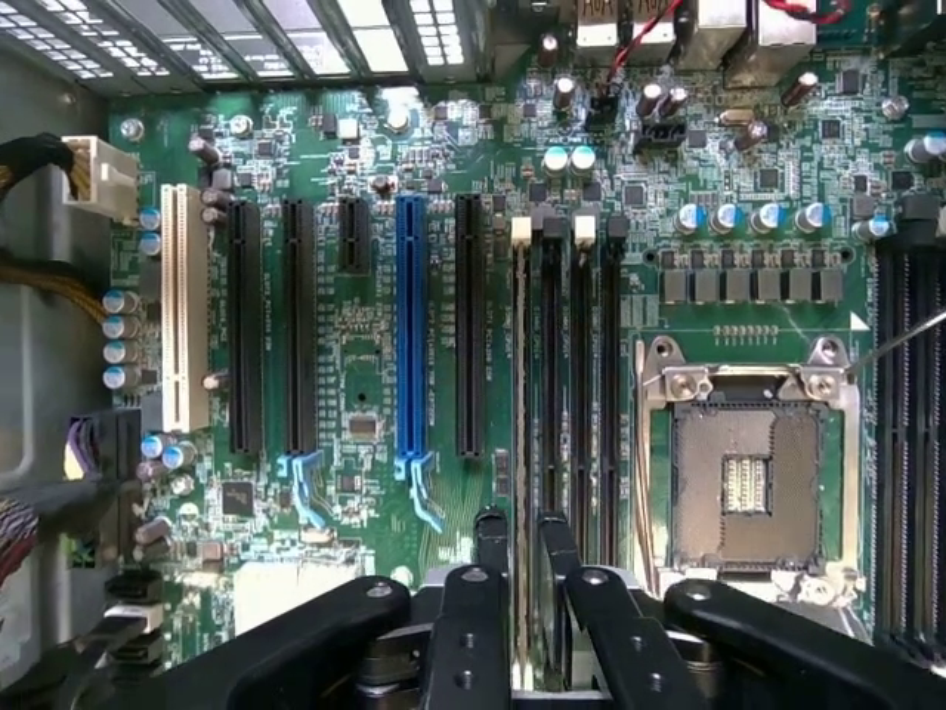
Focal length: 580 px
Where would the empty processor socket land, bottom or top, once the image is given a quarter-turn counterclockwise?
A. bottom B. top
B
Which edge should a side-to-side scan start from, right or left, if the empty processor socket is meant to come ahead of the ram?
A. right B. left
A
